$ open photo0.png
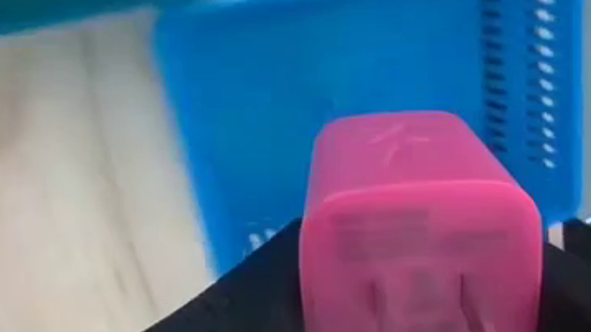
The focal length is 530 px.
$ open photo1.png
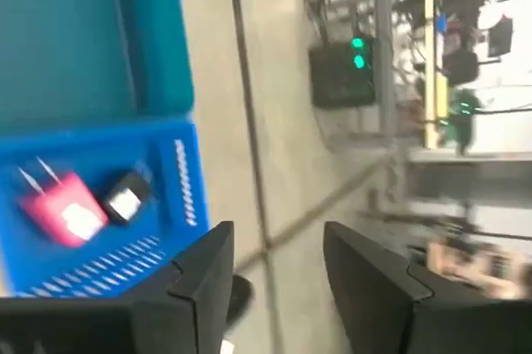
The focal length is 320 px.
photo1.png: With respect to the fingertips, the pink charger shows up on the left side of the frame.
